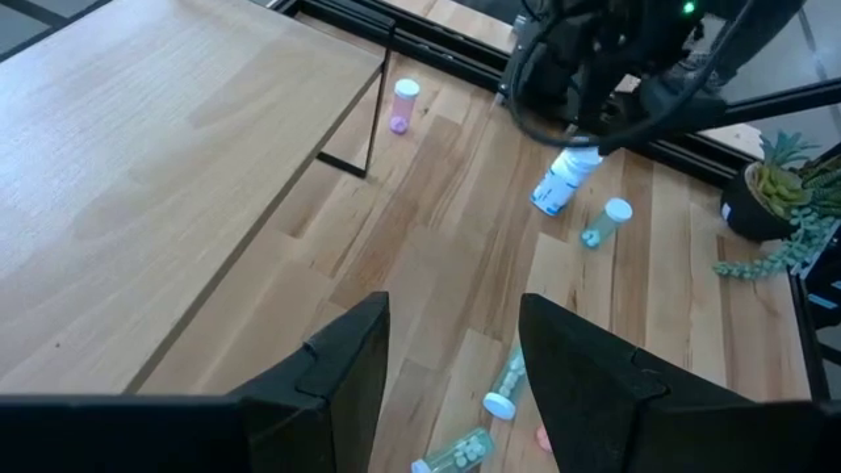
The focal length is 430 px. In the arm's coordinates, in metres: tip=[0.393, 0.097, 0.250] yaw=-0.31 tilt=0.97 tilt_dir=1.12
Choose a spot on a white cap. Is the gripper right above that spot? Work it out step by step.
White cap: pixel (497, 405)
Where the gripper would land: (370, 458)
Error right in the picture ~ 0.099 m
Error up in the picture ~ 0.040 m
Picture right, in the arm's axes = (cos(yaw), sin(yaw)) = (cos(-0.31), sin(-0.31)) = (0.952, -0.305)
Picture up, in the arm's axes = (-sin(yaw), cos(yaw)) = (0.305, 0.952)
Move = error right * picture right + error up * picture up = 0.099 * (0.952, -0.305) + 0.040 * (0.305, 0.952) = (0.106, 0.008) m
Target = tip + move = (0.393, 0.097) + (0.106, 0.008) = (0.499, 0.105) m
Distance to move = sqrt(0.106**2 + 0.008**2) = 0.106 m
Lined up (within 0.02 m)? 0.106 >= 0.02, so no
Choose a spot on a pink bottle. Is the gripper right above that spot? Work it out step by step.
Pink bottle: pixel (408, 90)
Where the gripper would land: (370, 458)
Error right in the picture ~ 0.011 m
Error up in the picture ~ 0.354 m
Picture right, in the arm's axes = (cos(yaw), sin(yaw)) = (cos(-0.31), sin(-0.31)) = (0.952, -0.305)
Picture up, in the arm's axes = (-sin(yaw), cos(yaw)) = (0.305, 0.952)
Move = error right * picture right + error up * picture up = 0.011 * (0.952, -0.305) + 0.354 * (0.305, 0.952) = (0.118, 0.334) m
Target = tip + move = (0.393, 0.097) + (0.118, 0.334) = (0.511, 0.431) m
Distance to move = sqrt(0.118**2 + 0.334**2) = 0.354 m
Lined up (within 0.02 m)? 0.354 >= 0.02, so no
